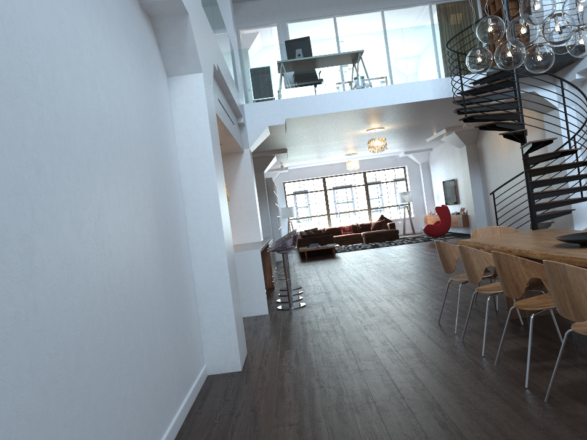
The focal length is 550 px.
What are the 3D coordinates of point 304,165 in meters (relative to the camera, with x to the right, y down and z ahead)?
(0.40, -1.97, 19.60)

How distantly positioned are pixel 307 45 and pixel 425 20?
4344 mm

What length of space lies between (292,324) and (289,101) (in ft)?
15.8

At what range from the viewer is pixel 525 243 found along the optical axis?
15.4 feet

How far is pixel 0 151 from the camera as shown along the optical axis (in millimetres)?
1719

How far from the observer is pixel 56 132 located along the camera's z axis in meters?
2.17

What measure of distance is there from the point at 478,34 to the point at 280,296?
5.14 metres

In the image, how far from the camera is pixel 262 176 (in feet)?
49.2

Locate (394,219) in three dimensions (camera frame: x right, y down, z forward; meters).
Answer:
(3.79, -0.02, 20.50)

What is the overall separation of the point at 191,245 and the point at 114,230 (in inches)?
74.7

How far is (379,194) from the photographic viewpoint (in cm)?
2086

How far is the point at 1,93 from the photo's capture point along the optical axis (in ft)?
5.80

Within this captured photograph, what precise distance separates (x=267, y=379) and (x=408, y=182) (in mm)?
17267

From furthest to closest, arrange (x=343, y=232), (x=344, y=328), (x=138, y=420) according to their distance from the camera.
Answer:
(x=343, y=232)
(x=344, y=328)
(x=138, y=420)

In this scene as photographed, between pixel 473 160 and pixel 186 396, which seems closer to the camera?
pixel 186 396

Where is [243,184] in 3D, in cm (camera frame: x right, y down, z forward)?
(-90, -64, 980)

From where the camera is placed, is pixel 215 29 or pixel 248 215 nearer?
pixel 215 29

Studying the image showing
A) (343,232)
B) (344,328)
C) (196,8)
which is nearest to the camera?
(196,8)

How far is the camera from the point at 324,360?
4.60m

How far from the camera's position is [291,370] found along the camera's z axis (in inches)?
174

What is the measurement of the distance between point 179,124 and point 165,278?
60.7 inches

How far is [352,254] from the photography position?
1475cm

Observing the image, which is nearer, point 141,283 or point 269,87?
point 141,283
